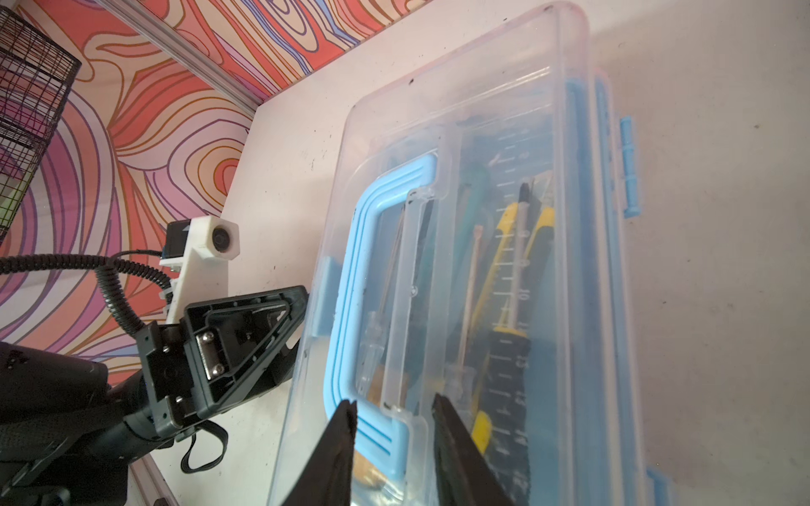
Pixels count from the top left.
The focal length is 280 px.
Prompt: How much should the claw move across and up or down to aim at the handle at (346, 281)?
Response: left: 2.1cm; up: 0.7cm

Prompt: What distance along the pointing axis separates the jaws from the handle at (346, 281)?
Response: 6.6cm

